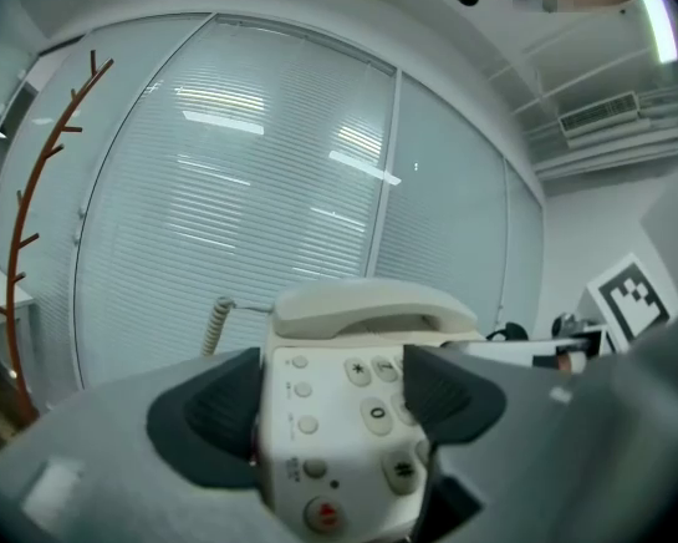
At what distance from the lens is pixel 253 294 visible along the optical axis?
58.9 centimetres

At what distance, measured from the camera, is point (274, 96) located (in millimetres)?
558

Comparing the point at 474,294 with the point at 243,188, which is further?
the point at 474,294

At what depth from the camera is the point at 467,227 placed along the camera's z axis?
0.944 m

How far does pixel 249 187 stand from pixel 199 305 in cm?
43.8

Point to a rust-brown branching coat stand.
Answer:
[29,240]

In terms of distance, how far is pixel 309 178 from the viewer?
0.634 meters

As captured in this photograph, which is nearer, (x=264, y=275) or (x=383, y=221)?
(x=264, y=275)

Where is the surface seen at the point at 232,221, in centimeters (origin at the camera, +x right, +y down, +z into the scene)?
(-35.4, -16.6, 55.1)

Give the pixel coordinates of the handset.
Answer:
(371,309)

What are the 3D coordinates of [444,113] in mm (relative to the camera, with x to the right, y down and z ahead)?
(694, -977, 885)

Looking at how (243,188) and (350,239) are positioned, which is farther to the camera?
(350,239)

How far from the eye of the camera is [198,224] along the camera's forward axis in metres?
0.510

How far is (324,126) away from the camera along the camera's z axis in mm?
638

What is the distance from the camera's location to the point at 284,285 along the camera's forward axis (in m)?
0.625

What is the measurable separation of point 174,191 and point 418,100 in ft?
4.277

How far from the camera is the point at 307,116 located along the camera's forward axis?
2.011 feet

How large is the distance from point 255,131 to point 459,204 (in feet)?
3.465

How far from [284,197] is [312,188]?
11.1 centimetres
